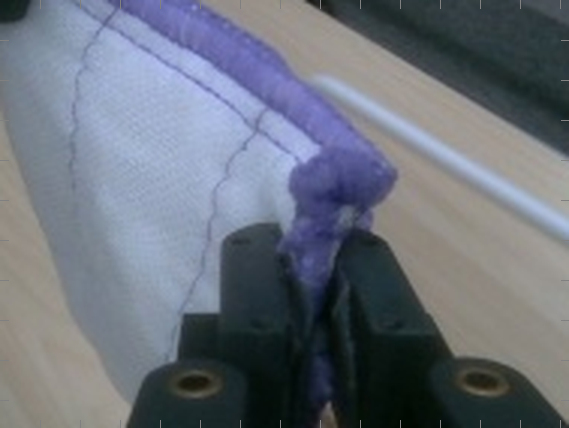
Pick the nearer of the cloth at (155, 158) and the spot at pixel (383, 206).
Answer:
cloth at (155, 158)
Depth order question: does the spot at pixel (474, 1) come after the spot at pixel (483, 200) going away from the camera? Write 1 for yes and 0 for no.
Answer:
1
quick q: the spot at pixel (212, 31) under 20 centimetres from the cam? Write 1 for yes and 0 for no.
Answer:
1
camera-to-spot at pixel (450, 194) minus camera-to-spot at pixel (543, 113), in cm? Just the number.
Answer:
-95.7
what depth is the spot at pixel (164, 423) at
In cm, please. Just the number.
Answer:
6.1
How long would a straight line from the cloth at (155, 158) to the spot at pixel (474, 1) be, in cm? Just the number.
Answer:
168.6
